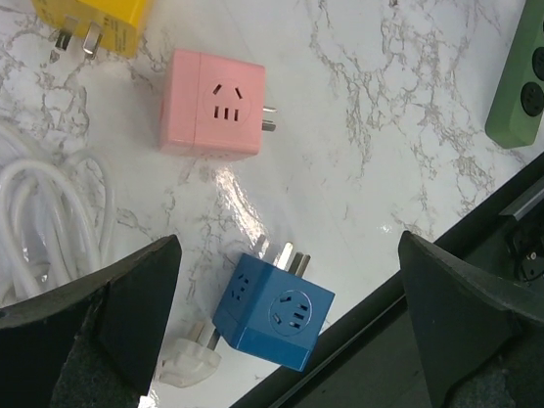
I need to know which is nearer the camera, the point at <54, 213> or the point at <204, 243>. the point at <54, 213>
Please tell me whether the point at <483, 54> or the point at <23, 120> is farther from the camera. the point at <483, 54>
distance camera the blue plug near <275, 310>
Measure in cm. approx. 25.4cm
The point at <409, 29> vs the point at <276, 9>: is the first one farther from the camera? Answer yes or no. yes
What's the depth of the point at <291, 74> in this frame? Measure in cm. approx. 32.0cm
